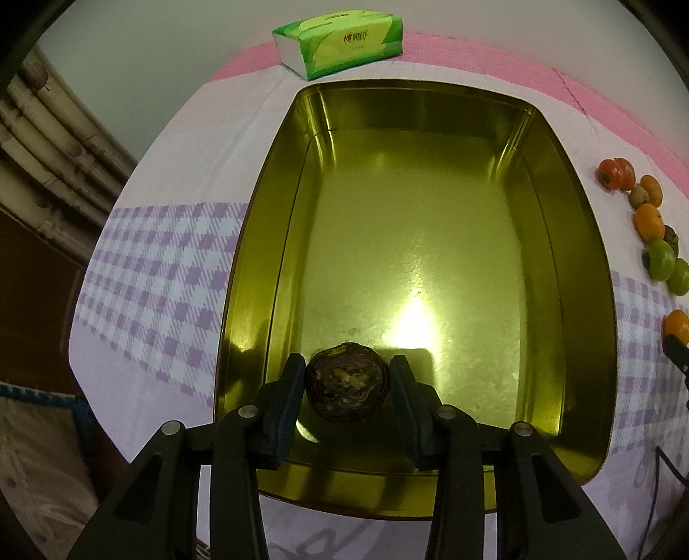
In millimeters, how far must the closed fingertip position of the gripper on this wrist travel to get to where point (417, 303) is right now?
48

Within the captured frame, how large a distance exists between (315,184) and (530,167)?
16.3 centimetres

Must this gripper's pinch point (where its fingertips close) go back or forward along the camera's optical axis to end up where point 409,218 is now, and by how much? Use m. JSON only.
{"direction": "forward", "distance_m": 0.021}

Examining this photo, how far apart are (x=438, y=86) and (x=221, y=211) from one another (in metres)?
0.179

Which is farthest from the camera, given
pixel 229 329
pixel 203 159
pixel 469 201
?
pixel 203 159

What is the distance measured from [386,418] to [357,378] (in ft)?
0.118

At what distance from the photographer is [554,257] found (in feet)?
0.433

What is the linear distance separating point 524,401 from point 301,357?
12.1 cm

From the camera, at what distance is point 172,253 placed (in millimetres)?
172

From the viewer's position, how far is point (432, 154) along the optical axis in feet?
0.541

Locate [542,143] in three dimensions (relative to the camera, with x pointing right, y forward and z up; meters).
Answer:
(0.137, 0.125, 0.104)

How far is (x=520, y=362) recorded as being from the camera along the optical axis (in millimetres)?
119

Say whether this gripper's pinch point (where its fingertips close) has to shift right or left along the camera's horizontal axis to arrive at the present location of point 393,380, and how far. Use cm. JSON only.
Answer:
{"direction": "right", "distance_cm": 1.9}

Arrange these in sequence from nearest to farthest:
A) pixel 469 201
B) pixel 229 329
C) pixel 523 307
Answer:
pixel 229 329
pixel 523 307
pixel 469 201

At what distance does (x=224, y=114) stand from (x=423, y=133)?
21.7cm

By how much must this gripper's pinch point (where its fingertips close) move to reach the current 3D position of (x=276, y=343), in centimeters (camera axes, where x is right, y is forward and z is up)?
(-3.7, 0.5, 0.7)

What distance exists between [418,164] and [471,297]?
0.097m

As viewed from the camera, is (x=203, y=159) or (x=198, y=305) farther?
(x=203, y=159)

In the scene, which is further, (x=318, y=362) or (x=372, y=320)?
(x=372, y=320)

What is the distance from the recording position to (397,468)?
0.112 meters

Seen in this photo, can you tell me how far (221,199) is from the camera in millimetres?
180

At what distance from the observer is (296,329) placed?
0.140m

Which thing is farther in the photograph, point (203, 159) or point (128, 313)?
point (203, 159)

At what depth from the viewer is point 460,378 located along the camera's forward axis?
0.122 m

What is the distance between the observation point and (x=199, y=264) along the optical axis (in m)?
0.164

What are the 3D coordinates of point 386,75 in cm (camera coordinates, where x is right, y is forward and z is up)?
(4.3, 21.3, 23.3)

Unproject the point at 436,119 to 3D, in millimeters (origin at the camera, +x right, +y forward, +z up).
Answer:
(68, 159, 128)
